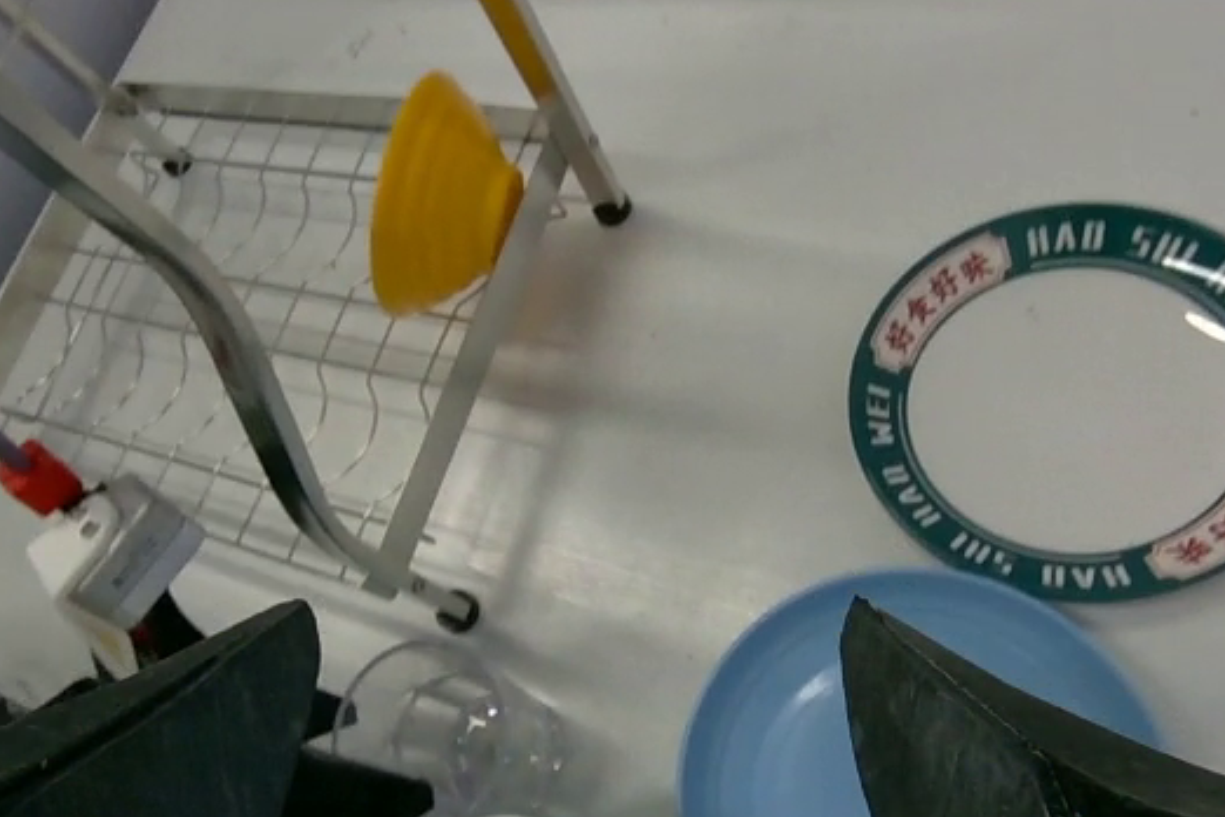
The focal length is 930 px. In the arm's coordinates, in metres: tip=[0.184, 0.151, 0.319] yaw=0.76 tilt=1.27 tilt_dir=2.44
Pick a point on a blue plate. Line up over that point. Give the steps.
Blue plate: at (768, 782)
Where the gripper would land: (825, 789)
Offset right in the image ~ -0.025 m
Offset up in the image ~ 0.003 m
Image right, in the arm's axes = (cos(yaw), sin(yaw)) = (cos(0.76), sin(0.76)) = (0.725, 0.689)
Image up, in the arm's axes = (-sin(yaw), cos(yaw)) = (-0.689, 0.725)
Move = offset right * image right + offset up * image up = -0.025 * (0.725, 0.689) + 0.003 * (-0.689, 0.725) = (-0.020, -0.015) m
Target = tip + move = (0.184, 0.151) + (-0.020, -0.015) = (0.164, 0.136) m
Distance to move = sqrt((-0.020)**2 + (-0.015)**2) = 0.025 m
Lined up to begin with (within 0.02 m)? 0.025 >= 0.02, so no
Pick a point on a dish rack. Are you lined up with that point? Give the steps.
Dish rack: at (163, 235)
Where the gripper would land: (825, 789)
Offset right in the image ~ -0.152 m
Offset up in the image ~ 0.143 m
Image right, in the arm's axes = (cos(yaw), sin(yaw)) = (cos(0.76), sin(0.76)) = (0.725, 0.689)
Image up, in the arm's axes = (-sin(yaw), cos(yaw)) = (-0.689, 0.725)
Move = offset right * image right + offset up * image up = -0.152 * (0.725, 0.689) + 0.143 * (-0.689, 0.725) = (-0.209, -0.001) m
Target = tip + move = (0.184, 0.151) + (-0.209, -0.001) = (-0.025, 0.150) m
Distance to move = sqrt((-0.209)**2 + (-0.001)**2) = 0.209 m
Lined up (within 0.02 m)? 0.209 >= 0.02, so no
